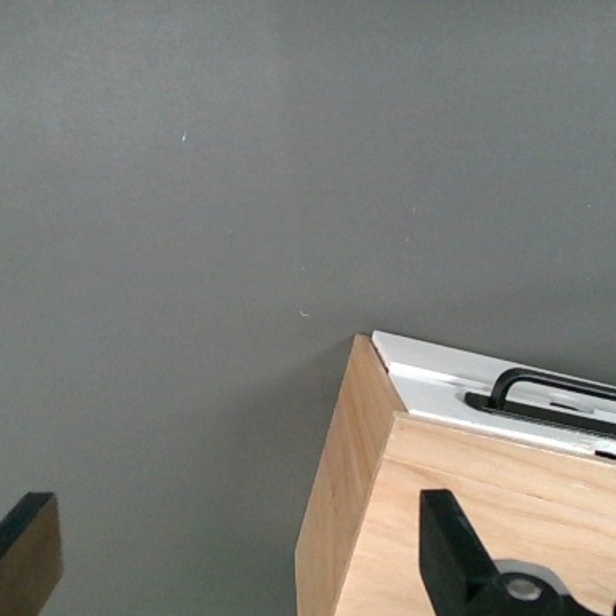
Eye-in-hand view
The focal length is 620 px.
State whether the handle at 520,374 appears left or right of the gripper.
Right
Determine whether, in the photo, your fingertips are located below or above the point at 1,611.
Above
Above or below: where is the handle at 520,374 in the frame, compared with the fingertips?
Above
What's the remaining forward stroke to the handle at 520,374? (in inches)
12.0 inches
